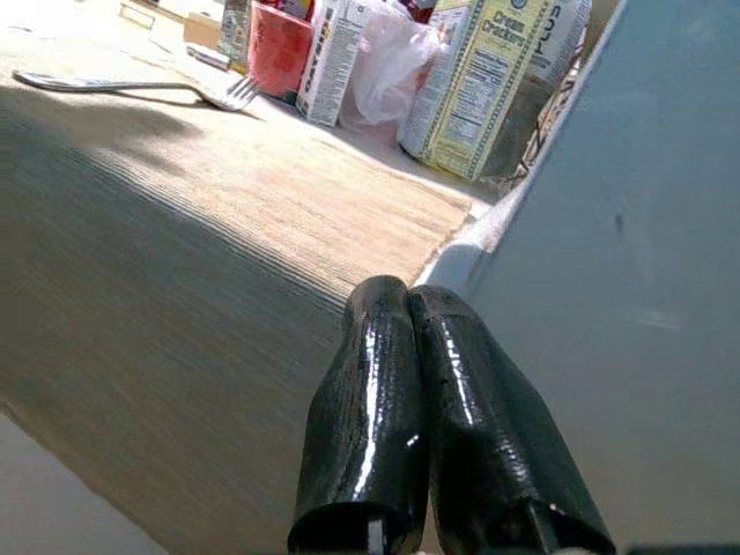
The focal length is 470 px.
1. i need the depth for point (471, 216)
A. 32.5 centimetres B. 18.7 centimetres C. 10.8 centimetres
A.
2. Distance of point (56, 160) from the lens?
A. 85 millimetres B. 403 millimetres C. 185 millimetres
C.
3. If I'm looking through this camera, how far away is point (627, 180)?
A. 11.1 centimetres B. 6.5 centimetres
A.
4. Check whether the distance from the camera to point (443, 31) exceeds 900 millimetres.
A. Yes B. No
B.
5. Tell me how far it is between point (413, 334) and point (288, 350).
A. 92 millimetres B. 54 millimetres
A.
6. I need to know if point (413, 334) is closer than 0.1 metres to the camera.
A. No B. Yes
B.
